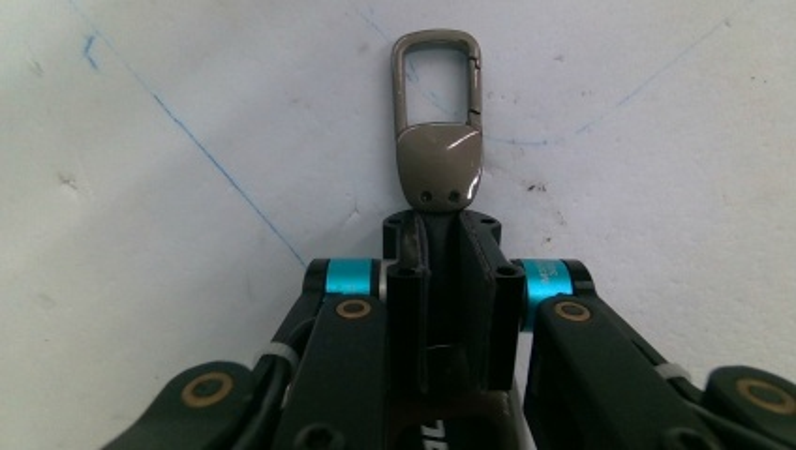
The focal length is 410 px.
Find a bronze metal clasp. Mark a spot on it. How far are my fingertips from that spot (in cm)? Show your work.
Where the fingertips would meet: pixel (435, 248), depth ≈ 11.2 cm
Bronze metal clasp: pixel (438, 132), depth ≈ 8.2 cm
Forward = object depth - fingertip depth = 8.2 - 11.2 = -3.0 cm
Right of the fingertips ≈ -0.2 cm
Down from the fingertips ≈ -2.5 cm
Total distance = sqrt(forward^2 + right^2 + down^2) = sqrt((-3.0)^2 + (-0.2)^2 + (-2.5)^2) = 3.9 cm
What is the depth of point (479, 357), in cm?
7.6
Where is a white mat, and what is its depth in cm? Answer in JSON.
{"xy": [139, 188], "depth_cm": 10.2}
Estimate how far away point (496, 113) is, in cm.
10.1
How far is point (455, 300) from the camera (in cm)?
8.6
